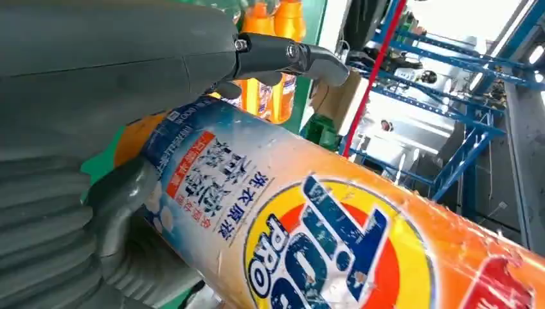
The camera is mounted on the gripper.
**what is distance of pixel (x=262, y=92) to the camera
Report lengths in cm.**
Around 52.0 cm

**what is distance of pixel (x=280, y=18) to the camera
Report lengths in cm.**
Around 51.2 cm

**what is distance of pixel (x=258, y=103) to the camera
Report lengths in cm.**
Around 52.8 cm

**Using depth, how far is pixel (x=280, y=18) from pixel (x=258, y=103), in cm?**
Around 16.4 cm

